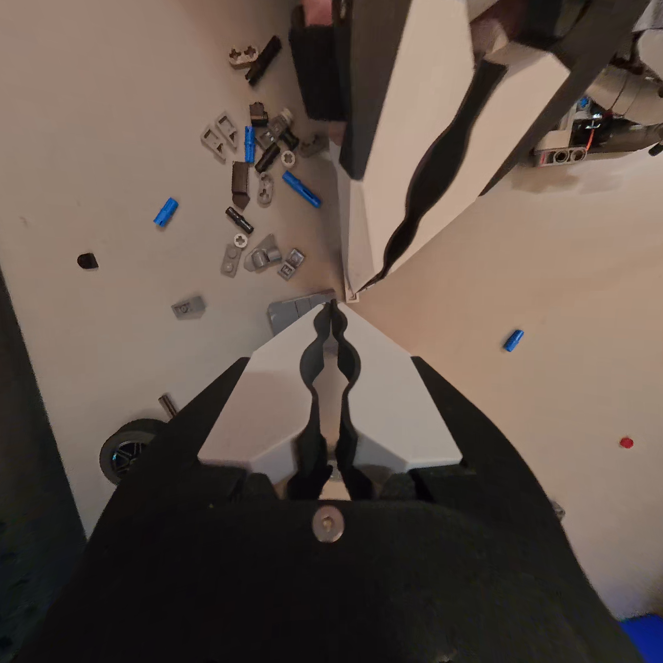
* **range to point (175, 104):** 140 millimeters.
* **point (10, 269) depth value:** 149 millimeters.
* **est. distance point (175, 104) to point (599, 193):** 247 millimeters.
* **point (0, 295) camera range:** 148 millimeters.
* **straight-line distance point (80, 316) to point (0, 295):** 37 millimeters.
* **closer to viewer point (212, 67) vs point (599, 193):** Point (212, 67).
* **camera range to point (80, 316):** 158 millimeters.
* **point (227, 321) camera depth:** 168 millimeters.
